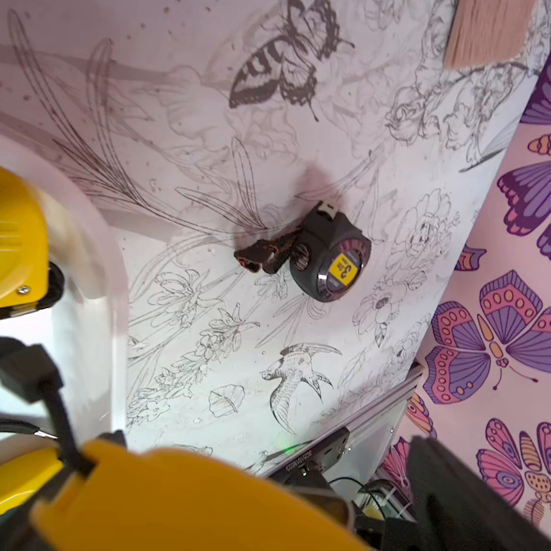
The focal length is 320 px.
fingertips to the black tape measure near (327, 260) along approach axis (mm): 132
lateral correction for the black tape measure near (327, 260) (mm): 38 to the right
